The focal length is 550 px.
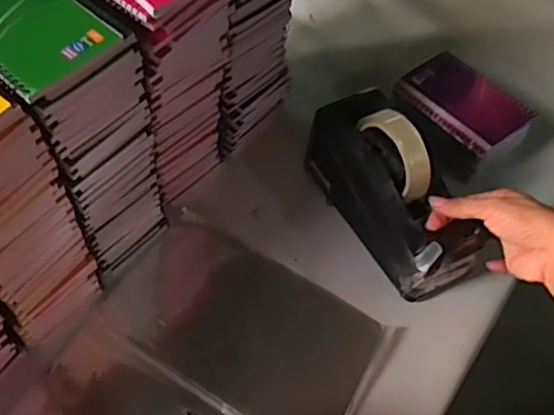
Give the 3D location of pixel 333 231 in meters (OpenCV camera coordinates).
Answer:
(0.059, 0.027, 0.613)

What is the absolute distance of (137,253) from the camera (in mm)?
574

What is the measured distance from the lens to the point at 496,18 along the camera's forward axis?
2.653 feet

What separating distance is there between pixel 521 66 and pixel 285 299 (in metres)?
0.46

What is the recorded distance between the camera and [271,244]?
23.55 inches

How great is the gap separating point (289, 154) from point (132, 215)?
21.1cm

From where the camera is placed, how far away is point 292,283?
566 mm

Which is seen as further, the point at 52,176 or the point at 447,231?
the point at 447,231

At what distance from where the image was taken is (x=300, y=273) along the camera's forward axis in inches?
22.99

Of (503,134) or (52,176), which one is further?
(503,134)

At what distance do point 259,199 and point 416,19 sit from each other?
0.36 meters

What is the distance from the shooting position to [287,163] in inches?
25.82

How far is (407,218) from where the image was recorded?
546 millimetres

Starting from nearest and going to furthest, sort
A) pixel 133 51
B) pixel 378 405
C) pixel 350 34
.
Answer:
pixel 133 51 < pixel 378 405 < pixel 350 34

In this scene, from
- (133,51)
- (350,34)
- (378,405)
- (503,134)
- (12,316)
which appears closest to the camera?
(133,51)

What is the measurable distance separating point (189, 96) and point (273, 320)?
0.742ft

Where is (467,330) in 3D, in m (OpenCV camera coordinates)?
(0.186, 0.123, 0.574)

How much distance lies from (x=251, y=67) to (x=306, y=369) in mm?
308

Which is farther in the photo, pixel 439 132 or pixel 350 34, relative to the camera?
pixel 350 34

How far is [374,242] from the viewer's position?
22.83 inches

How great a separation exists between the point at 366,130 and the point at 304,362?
233 mm

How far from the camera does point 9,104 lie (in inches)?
13.23

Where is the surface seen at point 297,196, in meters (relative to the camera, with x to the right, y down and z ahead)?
(0.020, -0.011, 0.636)
